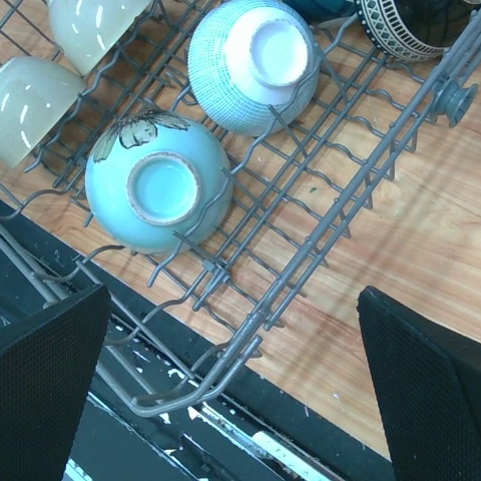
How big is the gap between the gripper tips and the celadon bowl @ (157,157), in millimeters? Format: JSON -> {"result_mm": 178}
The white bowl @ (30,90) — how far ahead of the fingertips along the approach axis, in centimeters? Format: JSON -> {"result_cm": 26.9}
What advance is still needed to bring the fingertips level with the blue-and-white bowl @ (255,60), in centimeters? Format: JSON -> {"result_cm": 21.7}
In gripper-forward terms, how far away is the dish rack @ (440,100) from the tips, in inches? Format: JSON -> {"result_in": 6.1}
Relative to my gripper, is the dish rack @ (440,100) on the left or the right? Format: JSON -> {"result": "right"}
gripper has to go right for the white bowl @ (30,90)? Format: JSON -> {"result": false}
